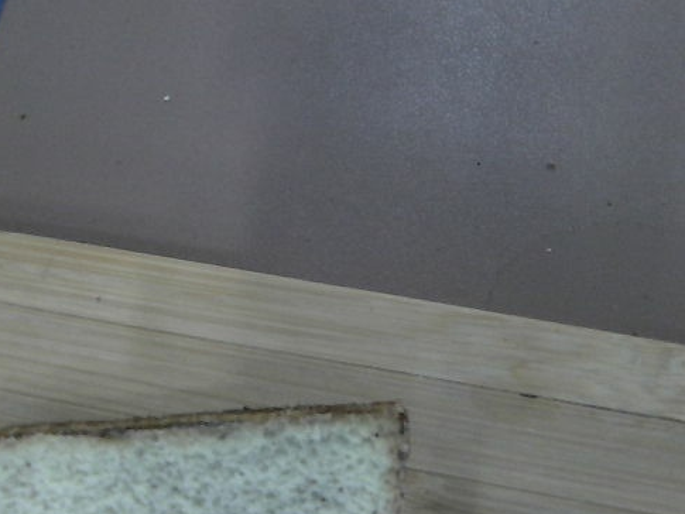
point (72, 88) observed depth (millimeters)	203
line length point (391, 396) to point (219, 472) (millimeters)	47
point (219, 472) z distance from camera (millimeters)	152
lens-to-point (391, 396) distance (millimeters)	168
point (401, 164) / point (78, 247) distance (millimeters)	97
point (506, 116) depth value (millimeters)	198
